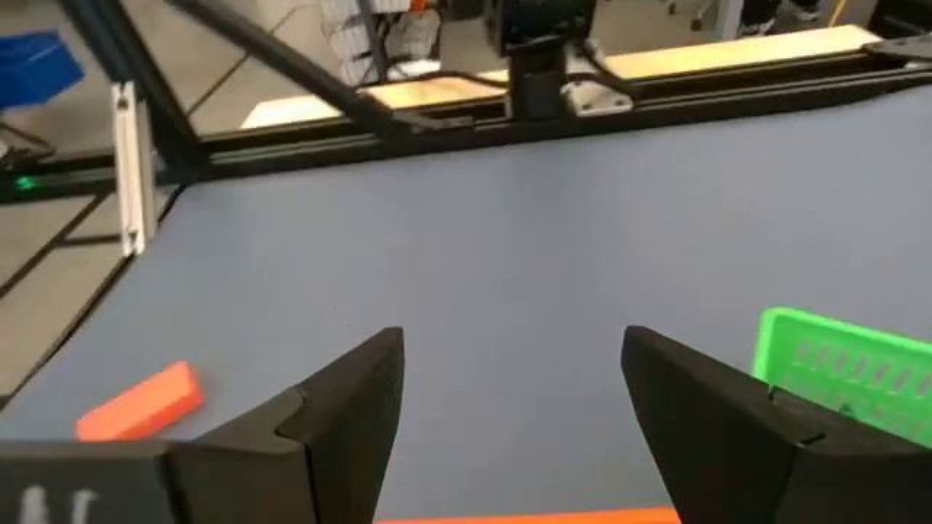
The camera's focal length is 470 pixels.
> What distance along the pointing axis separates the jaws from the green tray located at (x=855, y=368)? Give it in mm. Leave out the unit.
71
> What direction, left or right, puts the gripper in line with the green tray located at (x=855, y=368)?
right
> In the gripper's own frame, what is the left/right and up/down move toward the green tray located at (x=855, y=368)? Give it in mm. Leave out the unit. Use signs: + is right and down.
(151, 54)
